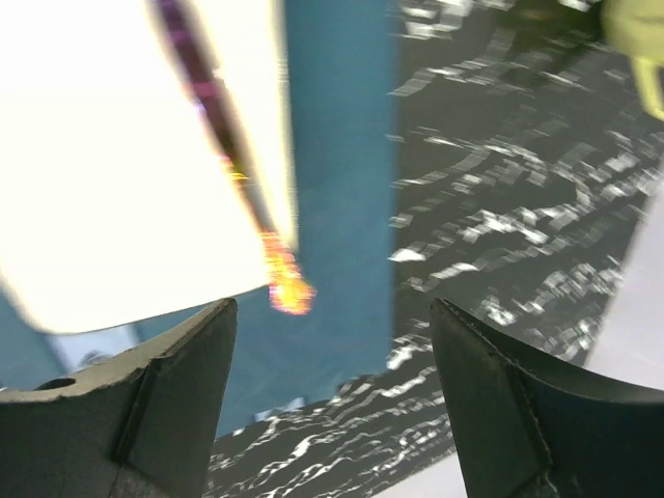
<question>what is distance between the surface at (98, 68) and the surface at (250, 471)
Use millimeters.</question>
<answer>384 millimeters</answer>
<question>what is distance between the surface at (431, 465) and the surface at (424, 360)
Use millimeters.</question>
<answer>236 millimeters</answer>
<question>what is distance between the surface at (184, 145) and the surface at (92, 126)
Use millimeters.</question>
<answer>43 millimeters</answer>
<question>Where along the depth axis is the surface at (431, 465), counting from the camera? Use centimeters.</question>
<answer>58.3 centimeters</answer>
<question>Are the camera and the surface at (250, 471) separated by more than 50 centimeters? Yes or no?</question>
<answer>no</answer>
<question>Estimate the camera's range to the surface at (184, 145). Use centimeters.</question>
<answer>21.9 centimeters</answer>
